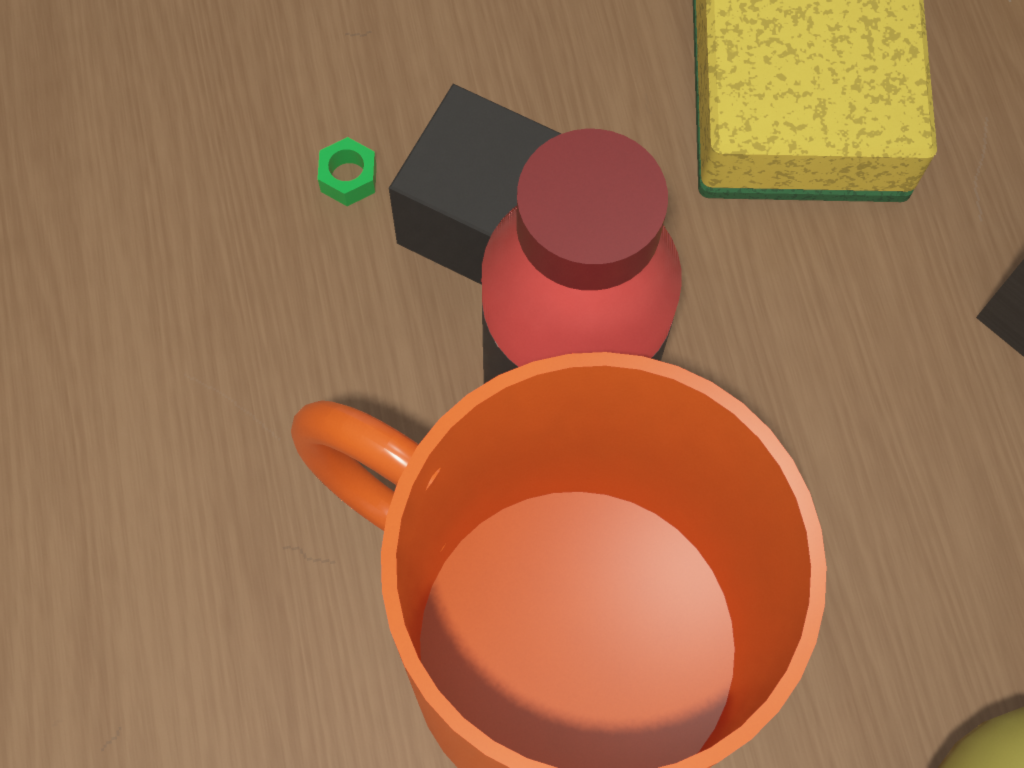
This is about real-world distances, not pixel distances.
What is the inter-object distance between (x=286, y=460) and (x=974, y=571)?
7.45 inches

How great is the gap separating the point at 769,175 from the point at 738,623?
128 mm

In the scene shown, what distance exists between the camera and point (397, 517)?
0.29 metres

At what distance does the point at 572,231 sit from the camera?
11.26 inches

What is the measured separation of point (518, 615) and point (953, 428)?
0.13 meters

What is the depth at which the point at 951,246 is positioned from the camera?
42.5 cm

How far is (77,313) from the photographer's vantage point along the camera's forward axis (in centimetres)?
41.5

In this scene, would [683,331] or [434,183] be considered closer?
[434,183]

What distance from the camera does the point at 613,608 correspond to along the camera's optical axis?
0.38 m

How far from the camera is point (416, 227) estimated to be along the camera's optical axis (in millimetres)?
404

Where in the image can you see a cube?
[462, 179]

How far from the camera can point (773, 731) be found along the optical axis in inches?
14.87

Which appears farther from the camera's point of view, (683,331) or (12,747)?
(683,331)

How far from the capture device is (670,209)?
428 millimetres

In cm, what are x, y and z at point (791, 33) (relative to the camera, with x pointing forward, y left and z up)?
(41.4, -7.9, 10.0)

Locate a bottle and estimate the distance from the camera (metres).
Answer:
[581, 256], 0.284 metres

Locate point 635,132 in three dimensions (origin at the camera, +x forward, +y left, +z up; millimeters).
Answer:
(436, -37, 75)

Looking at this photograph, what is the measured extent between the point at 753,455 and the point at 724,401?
15 millimetres
